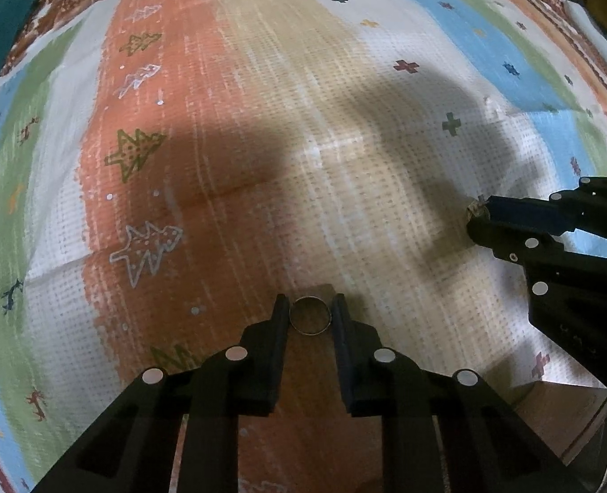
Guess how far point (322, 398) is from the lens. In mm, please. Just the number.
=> 112
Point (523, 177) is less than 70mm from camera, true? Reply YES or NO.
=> NO
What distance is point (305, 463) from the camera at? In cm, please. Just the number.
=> 10.1
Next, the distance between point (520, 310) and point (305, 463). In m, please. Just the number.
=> 0.147
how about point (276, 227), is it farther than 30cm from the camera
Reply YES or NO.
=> NO
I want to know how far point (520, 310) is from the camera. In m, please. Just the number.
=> 0.124
